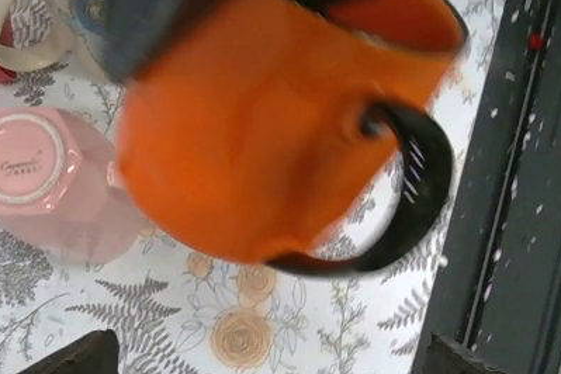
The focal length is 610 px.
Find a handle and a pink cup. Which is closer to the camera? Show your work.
Handle: pixel (423, 148), depth ≈ 13.3 cm
Pink cup: pixel (38, 162), depth ≈ 30.7 cm
Comparison: 13.3 < 30.7
Answer: handle
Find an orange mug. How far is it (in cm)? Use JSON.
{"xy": [270, 110], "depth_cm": 14.6}
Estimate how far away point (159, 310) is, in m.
0.41
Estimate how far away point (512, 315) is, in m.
0.40
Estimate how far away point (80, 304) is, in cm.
40.8
